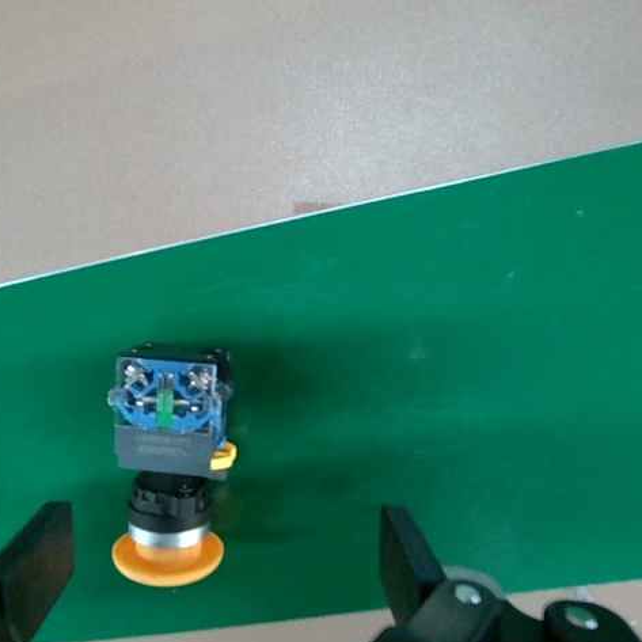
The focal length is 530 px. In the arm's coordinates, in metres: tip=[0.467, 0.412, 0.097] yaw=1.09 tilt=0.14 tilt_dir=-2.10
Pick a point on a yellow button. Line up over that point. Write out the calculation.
Yellow button: pixel (168, 449)
Going straight down, the gripper lands at: (248, 477)
Error right in the image ≈ -0.019 m
Error up in the image ≈ 0.022 m
Image right, in the arm's axes = (cos(yaw), sin(yaw)) = (cos(1.09), sin(1.09)) = (0.462, 0.887)
Image up, in the arm's axes = (-sin(yaw), cos(yaw)) = (-0.887, 0.462)
Move = error right × image right + error up × image up = -0.019 × (0.462, 0.887) + 0.022 × (-0.887, 0.462) = (-0.028, -0.007) m
Goal = tip + move = (0.467, 0.412) + (-0.028, -0.007) = (0.439, 0.405) m
Distance to move = √((-0.028)² + (-0.007)²) = 0.029 m
Lined up before the move (within 0.02 m)? 0.029 ≥ 0.02, so no
